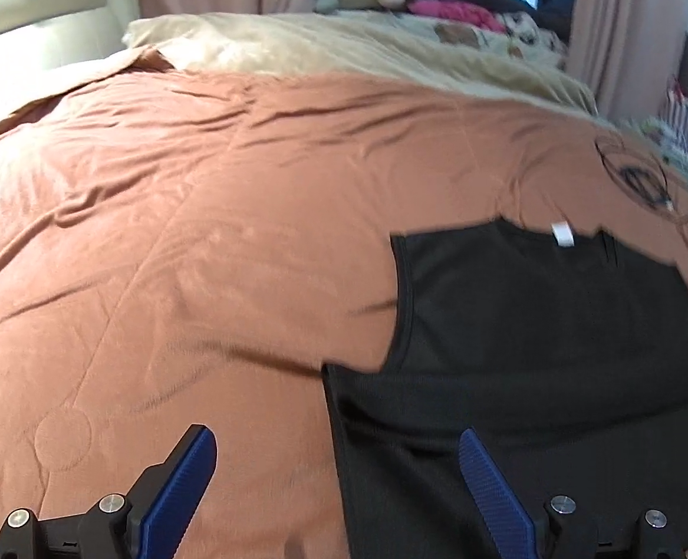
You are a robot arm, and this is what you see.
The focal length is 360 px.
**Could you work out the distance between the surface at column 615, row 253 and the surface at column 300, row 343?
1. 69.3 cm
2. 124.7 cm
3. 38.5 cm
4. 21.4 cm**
3.

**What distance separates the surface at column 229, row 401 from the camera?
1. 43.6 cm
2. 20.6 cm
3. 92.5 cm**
2.

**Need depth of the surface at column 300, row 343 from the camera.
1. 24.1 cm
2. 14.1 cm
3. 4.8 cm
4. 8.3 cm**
1.

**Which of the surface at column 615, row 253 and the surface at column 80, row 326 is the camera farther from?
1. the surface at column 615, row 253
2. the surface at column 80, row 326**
1.

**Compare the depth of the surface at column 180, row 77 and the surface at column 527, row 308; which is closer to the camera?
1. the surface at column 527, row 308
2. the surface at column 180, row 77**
1.

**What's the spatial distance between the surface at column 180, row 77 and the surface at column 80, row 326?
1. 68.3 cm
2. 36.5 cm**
1.

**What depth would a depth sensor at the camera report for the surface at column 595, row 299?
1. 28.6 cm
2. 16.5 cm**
1.

